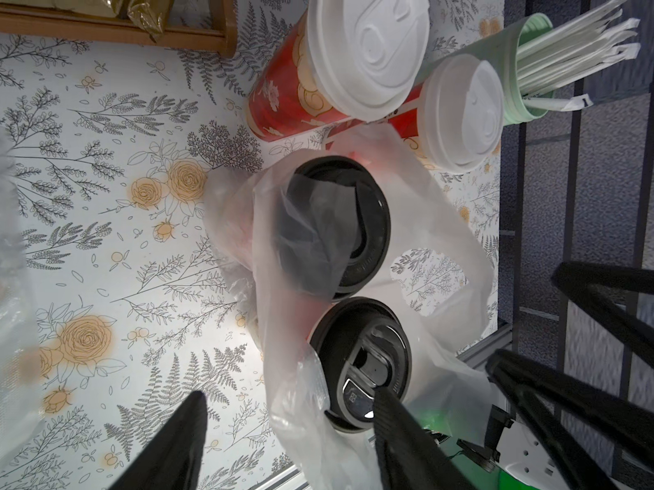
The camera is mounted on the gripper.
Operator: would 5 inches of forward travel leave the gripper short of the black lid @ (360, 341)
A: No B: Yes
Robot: A
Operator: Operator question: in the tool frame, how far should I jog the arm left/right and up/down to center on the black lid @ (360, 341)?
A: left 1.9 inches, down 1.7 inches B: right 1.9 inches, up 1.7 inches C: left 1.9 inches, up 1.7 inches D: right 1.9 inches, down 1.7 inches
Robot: D
